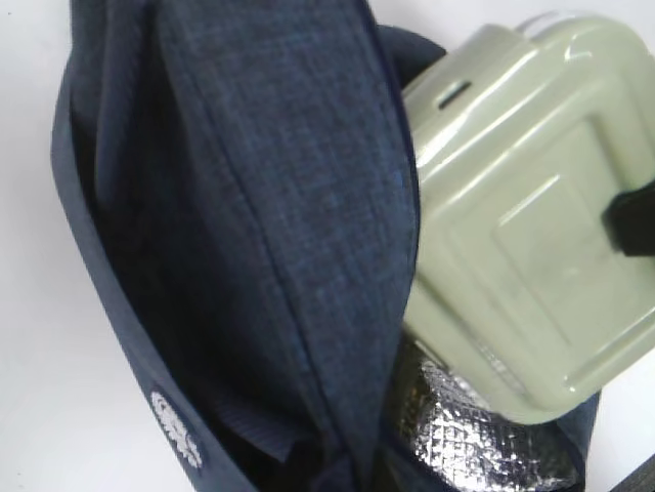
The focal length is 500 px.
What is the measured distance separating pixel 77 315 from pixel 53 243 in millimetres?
43

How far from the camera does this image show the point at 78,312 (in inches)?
11.42

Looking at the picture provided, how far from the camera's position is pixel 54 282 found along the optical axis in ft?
0.946

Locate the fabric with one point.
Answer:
[257,205]

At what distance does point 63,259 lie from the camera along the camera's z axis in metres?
0.287

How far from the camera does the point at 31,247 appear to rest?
286 mm

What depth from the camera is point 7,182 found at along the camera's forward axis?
0.940 ft

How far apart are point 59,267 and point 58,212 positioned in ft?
0.101

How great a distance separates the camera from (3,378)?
0.935 ft

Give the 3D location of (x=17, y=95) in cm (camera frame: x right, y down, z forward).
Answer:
(-17.6, -7.6, 28.8)

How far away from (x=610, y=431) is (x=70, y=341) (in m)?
0.354

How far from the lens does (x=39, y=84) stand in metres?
0.288

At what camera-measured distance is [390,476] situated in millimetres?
116

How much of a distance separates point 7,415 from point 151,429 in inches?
3.11

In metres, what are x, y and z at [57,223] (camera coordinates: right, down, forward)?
(-0.152, -0.003, 0.286)
